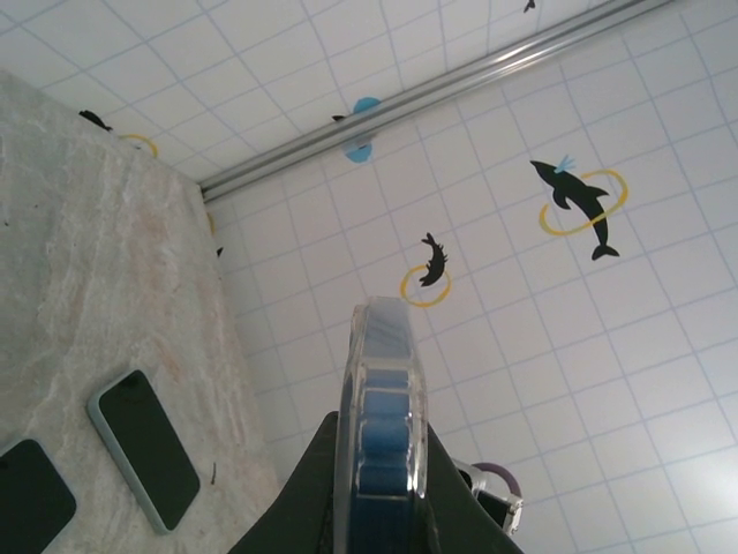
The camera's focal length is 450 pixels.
Euclidean distance the spot at pixel (546, 373) to the cased phone at (386, 392) (centimetres): 65.9
depth at the cased phone at (386, 392) (centimetres): 7.1
camera depth of the spot at pixel (181, 429) (centimetres): 49.1
estimated depth of the spot at pixel (582, 373) (centimetres): 65.4
the spot at pixel (239, 380) to the spot at pixel (624, 119) straight line (centimetres): 69.5
the spot at pixel (239, 380) depth (centimetres): 64.7
true distance the spot at pixel (181, 429) to the spot at pixel (611, 470) (centimetres): 57.5
the spot at pixel (624, 119) camera distance (centimetres): 68.2
